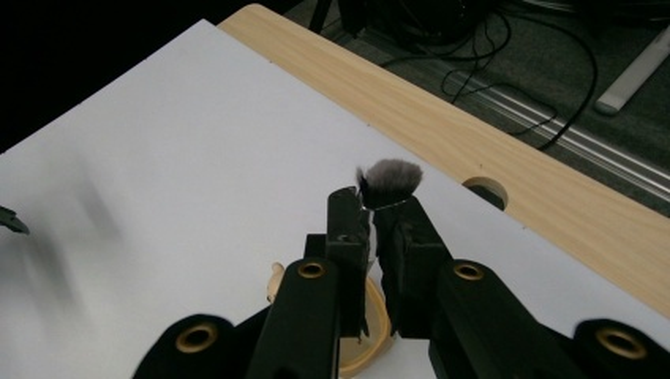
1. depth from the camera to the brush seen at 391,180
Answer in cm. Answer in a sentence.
The z-distance from the camera to the brush seen at 391,180 is 9.2 cm.
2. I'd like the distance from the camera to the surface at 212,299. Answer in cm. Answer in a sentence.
The depth of the surface at 212,299 is 33.7 cm.
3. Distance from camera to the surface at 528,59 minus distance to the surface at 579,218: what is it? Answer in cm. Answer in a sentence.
Relative to the camera, the surface at 528,59 is deeper than the surface at 579,218 by 100.2 cm.
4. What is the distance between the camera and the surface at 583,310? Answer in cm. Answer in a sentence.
The distance from the camera to the surface at 583,310 is 27.3 cm.
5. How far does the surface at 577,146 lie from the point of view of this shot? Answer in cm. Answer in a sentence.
Looking through the camera, the surface at 577,146 is about 112.7 cm away.
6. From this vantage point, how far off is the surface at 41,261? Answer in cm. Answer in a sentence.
Relative to the camera, the surface at 41,261 sits at a depth of 40.5 cm.
